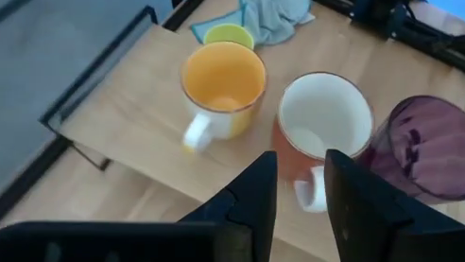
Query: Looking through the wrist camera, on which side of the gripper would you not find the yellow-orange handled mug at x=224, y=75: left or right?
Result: right
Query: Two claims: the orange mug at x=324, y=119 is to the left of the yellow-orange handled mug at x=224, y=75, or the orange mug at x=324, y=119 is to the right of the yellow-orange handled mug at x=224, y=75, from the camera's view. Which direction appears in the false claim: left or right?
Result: left
